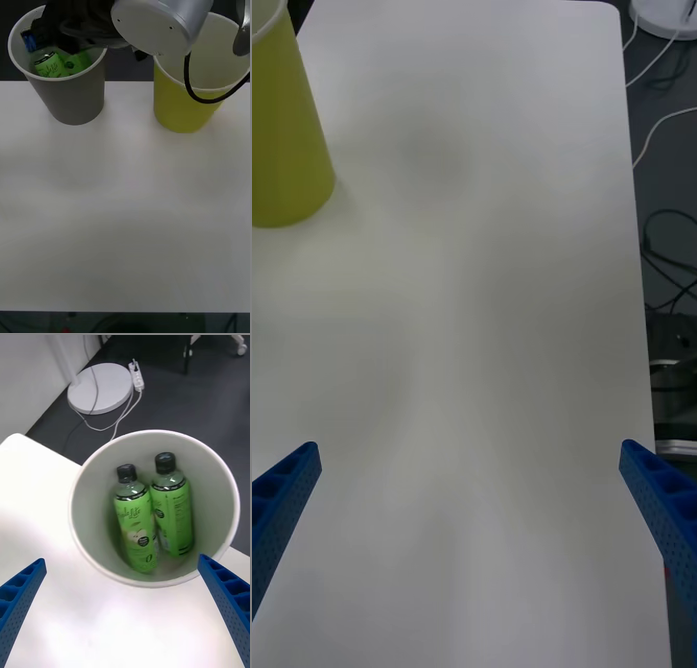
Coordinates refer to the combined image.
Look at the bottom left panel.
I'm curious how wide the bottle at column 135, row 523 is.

Something like 6.2 centimeters.

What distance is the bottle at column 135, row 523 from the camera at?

About 34.0 centimeters from the camera.

